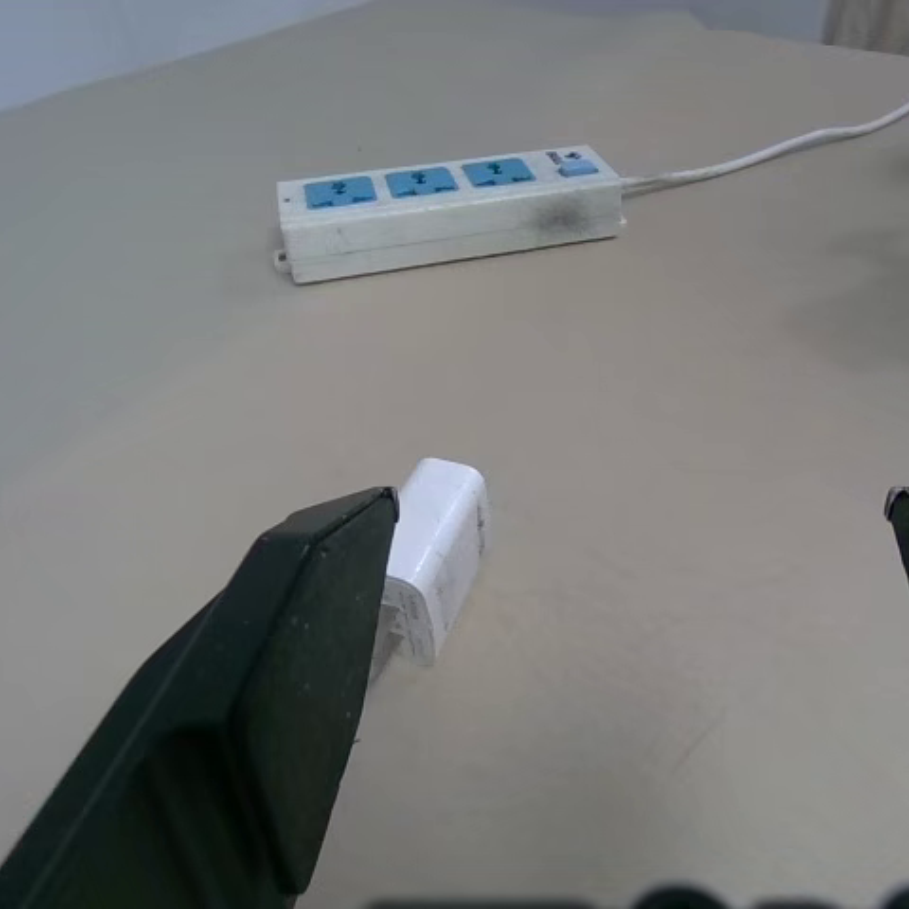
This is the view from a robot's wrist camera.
[request] If the blue switch stays put and the power strip is nudged so they separate, which way is the power strip nudged, right or left, as the camera sees it? Format: JSON
[reply] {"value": "left"}
[request] Filling the blank in 'the power strip is to the ___ of the blue switch', which word makes it false, right or left? Format: JSON
[reply] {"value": "right"}
